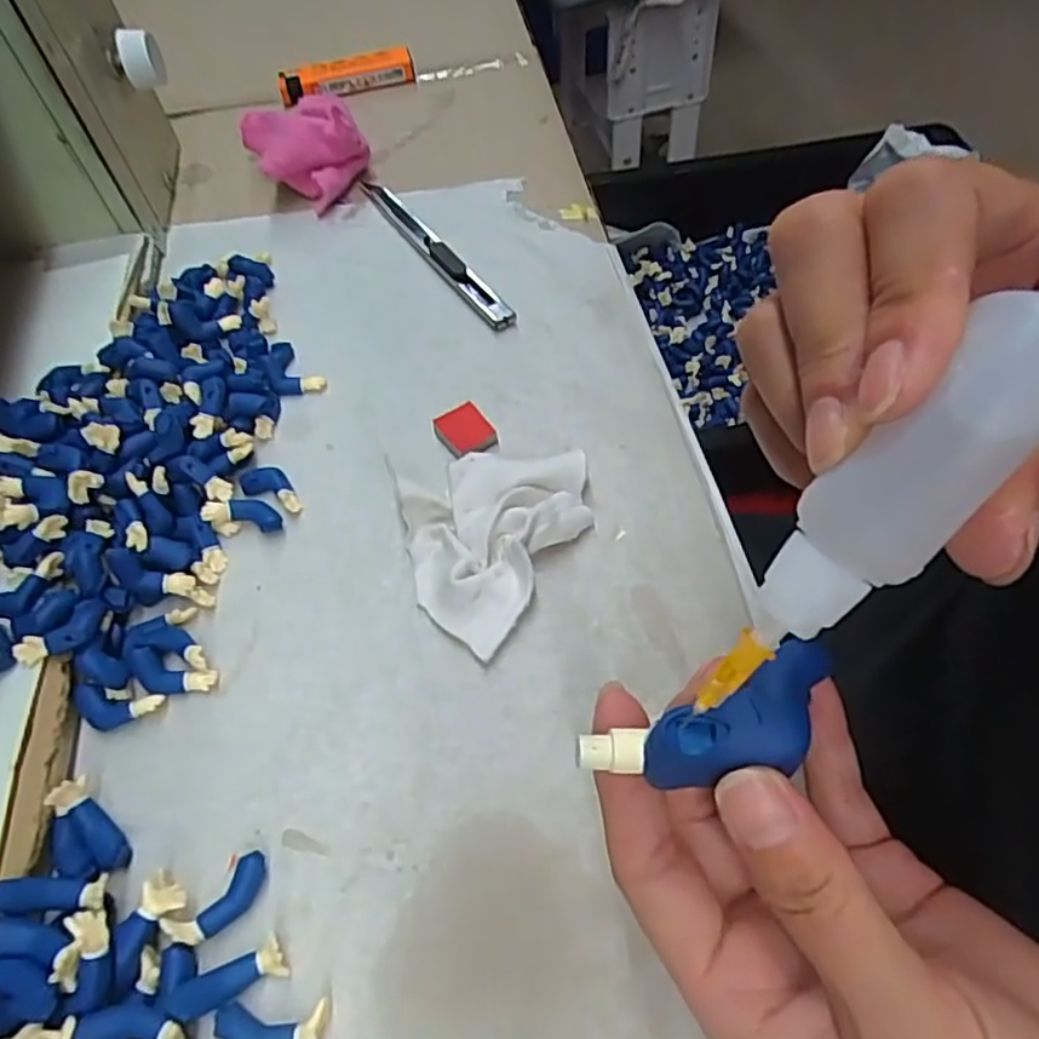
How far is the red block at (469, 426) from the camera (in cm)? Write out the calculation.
Edges: (441, 443), (487, 419)
Physical span across the view ≈ 2.1 cm
Span in pixels = √((487 − 441)² + (443 − 419)²) = 52 px
Focal length ≈ 760 px
Depth = focal length × physical span / span in pixels = 760 × 2.1 / 52 = 30.7 cm
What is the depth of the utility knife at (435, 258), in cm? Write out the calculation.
Edges: (362, 180), (509, 327)
Physical span across the view ≈ 10.0 cm
Span in pixels = √((509 − 362)² + (327 − 180)²) = 208 px
Depth = focal length × physical span / span in pixels = 760 × 10.0 / 208 = 36.5 cm
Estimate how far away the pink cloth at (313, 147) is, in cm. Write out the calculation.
Edges: (248, 111), (322, 215)
Physical span across the view ≈ 6.6 cm
Span in pixels = √((322 − 248)² + (215 − 111)²) = 128 px
Depth = focal length × physical span / span in pixels = 760 × 6.6 / 128 = 39.2 cm
